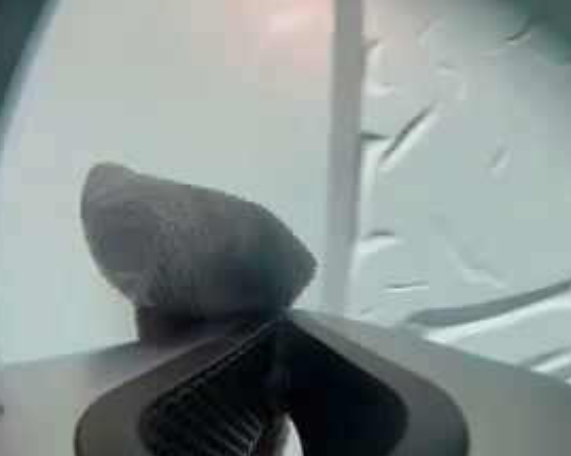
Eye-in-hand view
From the viewpoint of this photo, the point at [402, 289] is 109 mm away.
The distance between the lens and the point at [429, 191] is 108 mm.
The camera's distance to the point at [43, 60] comes out to 261 mm.
The z-distance from the camera to the point at [198, 77] is 160 mm.
The estimated distance from the point at [198, 77] to the point at [336, 348] is 149 mm.
The z-distance from the camera to the point at [336, 348] is 89 mm.
From the look of it, the point at [410, 104] is 112 mm from the camera.
